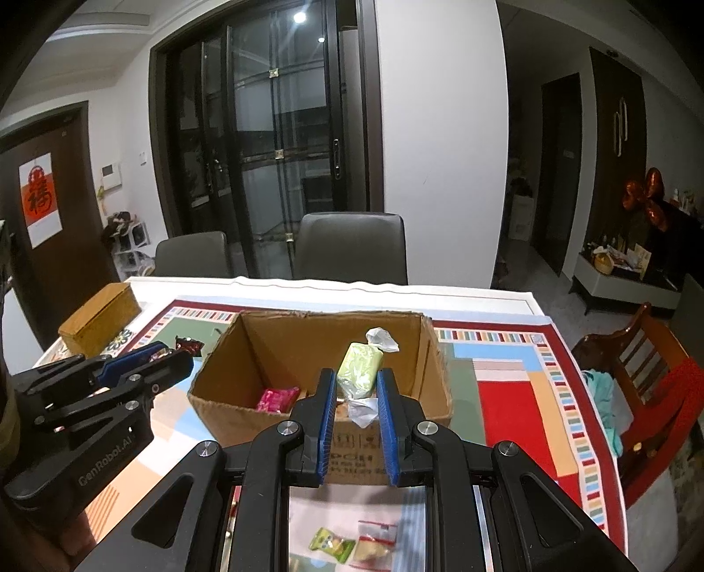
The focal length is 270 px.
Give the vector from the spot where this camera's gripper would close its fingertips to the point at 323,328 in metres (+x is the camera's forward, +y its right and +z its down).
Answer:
(0.193, -0.040, -0.007)

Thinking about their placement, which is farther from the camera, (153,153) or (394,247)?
(153,153)

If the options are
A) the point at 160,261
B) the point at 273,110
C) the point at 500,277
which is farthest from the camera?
the point at 500,277

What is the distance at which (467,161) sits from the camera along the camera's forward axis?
1.054 m

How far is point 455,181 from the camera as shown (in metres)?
1.122

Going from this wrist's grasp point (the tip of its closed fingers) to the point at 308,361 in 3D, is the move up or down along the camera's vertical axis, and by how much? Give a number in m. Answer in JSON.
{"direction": "down", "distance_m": 0.041}

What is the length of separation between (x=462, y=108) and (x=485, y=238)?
0.656 m

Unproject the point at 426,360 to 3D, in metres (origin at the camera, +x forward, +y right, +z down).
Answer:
(0.296, 0.079, 0.064)

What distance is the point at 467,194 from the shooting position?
3.738 ft

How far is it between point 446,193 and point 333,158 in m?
0.599

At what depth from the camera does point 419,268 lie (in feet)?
4.596

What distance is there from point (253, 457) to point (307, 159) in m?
1.515

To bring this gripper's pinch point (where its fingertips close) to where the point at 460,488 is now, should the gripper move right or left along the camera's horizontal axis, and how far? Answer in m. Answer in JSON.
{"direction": "right", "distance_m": 0.025}

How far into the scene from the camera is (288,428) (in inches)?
3.05

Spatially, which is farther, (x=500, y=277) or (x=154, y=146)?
(x=500, y=277)

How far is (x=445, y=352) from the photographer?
0.459 m

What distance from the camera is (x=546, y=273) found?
2.261m

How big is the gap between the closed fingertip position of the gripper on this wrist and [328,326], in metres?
0.195

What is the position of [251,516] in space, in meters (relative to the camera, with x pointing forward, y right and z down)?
(0.044, -0.024, 0.049)

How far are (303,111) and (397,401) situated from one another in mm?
1524

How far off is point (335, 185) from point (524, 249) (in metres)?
2.605

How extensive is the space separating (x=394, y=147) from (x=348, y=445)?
4.049 feet

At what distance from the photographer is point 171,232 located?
1.639m

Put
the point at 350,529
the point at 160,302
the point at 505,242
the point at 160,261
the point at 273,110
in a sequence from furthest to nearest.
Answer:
1. the point at 505,242
2. the point at 273,110
3. the point at 160,261
4. the point at 160,302
5. the point at 350,529

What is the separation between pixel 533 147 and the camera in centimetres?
243.3

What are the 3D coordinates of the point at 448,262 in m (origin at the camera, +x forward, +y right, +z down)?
(1.348, 0.481, -0.215)

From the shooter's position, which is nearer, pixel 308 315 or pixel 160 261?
pixel 308 315
